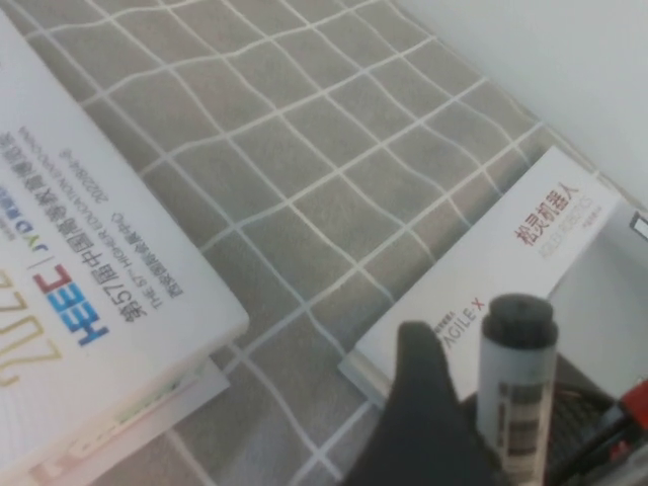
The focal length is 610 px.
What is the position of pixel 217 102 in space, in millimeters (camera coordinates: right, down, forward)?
(-51, -77, 318)

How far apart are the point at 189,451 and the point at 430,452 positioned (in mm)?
162

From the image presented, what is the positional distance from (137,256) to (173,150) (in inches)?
3.46

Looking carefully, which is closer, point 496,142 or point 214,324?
point 214,324

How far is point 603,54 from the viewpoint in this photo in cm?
37.5

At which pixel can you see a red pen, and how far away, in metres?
(633, 400), 0.162 metres

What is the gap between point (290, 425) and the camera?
0.230 m

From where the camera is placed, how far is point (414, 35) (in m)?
0.420

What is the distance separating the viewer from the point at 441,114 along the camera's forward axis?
372mm

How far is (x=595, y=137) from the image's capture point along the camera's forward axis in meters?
0.399

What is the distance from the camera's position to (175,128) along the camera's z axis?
297 mm

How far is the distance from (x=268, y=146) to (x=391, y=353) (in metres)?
0.125

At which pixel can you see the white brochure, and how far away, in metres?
[525,258], 0.314 metres

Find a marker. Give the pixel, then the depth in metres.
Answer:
(516, 375), 0.129 metres

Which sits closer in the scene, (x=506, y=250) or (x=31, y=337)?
(x=31, y=337)

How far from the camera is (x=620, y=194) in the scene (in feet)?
1.264

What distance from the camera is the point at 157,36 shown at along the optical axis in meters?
0.336

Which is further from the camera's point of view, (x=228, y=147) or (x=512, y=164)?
(x=512, y=164)

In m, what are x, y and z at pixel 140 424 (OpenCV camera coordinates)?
(-0.060, 0.059, 0.209)

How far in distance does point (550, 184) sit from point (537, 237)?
0.047 m
